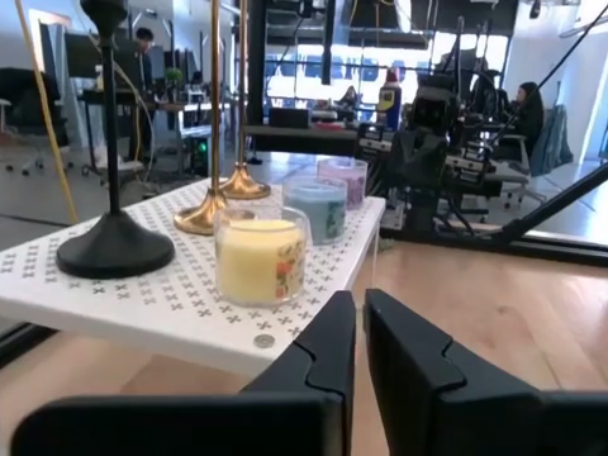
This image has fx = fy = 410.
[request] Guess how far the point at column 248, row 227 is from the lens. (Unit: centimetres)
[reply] around 21.8 cm
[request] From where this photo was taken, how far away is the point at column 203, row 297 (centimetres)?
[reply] around 22.4 cm
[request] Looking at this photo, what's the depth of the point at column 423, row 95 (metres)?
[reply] around 0.557 m
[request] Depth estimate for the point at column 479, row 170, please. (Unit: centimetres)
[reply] around 54.9 cm
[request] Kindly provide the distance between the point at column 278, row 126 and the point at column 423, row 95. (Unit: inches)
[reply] around 24.5 in
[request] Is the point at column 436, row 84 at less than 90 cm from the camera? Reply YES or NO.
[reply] YES
